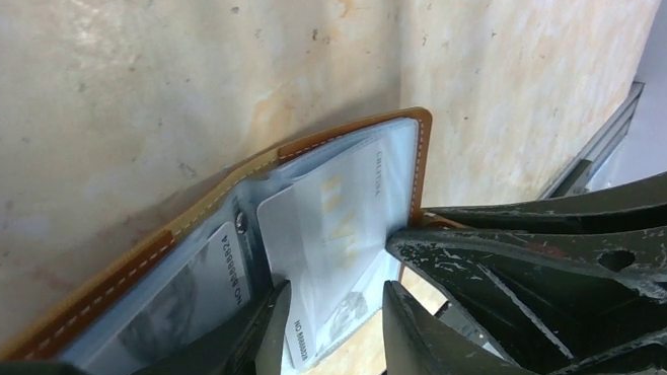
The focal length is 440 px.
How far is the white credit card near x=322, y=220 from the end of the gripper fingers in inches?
1.0
